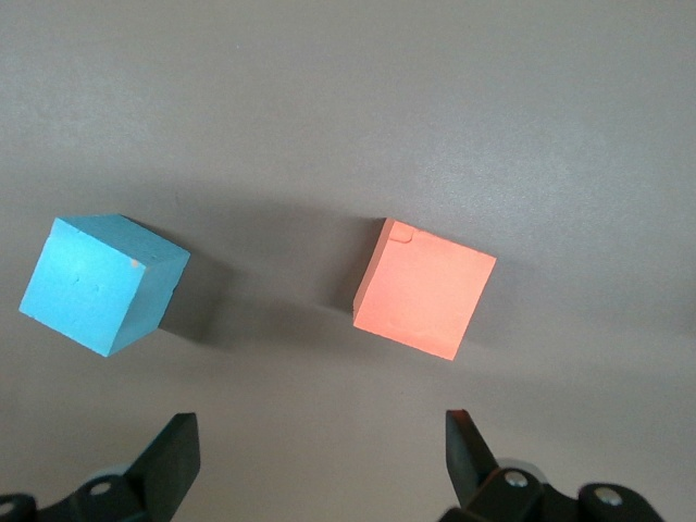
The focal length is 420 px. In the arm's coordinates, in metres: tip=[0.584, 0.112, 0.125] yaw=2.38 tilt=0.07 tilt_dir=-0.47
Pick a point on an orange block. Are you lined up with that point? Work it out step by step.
Orange block: at (424, 282)
Going straight down, the gripper lands at: (346, 323)
Error right in the image ≈ 0.048 m
Error up in the image ≈ 0.040 m
Image right, in the arm's axes = (cos(yaw), sin(yaw)) = (cos(2.38), sin(2.38)) = (-0.724, 0.690)
Image up, in the arm's axes = (-sin(yaw), cos(yaw)) = (-0.690, -0.724)
Move = error right * image right + error up * image up = 0.048 * (-0.724, 0.690) + 0.040 * (-0.690, -0.724) = (-0.062, 0.004) m
New position = tip + move = (0.584, 0.112) + (-0.062, 0.004) = (0.522, 0.116) m
Distance to move = sqrt((-0.062)^2 + 0.004^2) = 0.062 m
Lined up (within 0.02 m)? 0.062 >= 0.02, so no
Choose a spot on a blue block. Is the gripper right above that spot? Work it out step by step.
Blue block: at (104, 280)
Going straight down, the gripper lands at: (346, 323)
Error right in the image ≈ -0.131 m
Error up in the image ≈ 0.041 m
Image right, in the arm's axes = (cos(yaw), sin(yaw)) = (cos(2.38), sin(2.38)) = (-0.724, 0.690)
Image up, in the arm's axes = (-sin(yaw), cos(yaw)) = (-0.690, -0.724)
Move = error right * image right + error up * image up = -0.131 * (-0.724, 0.690) + 0.041 * (-0.690, -0.724) = (0.067, -0.120) m
New position = tip + move = (0.584, 0.112) + (0.067, -0.120) = (0.651, -0.008) m
Distance to move = sqrt(0.067^2 + (-0.120)^2) = 0.137 m
Lined up (within 0.02 m)? 0.137 >= 0.02, so no
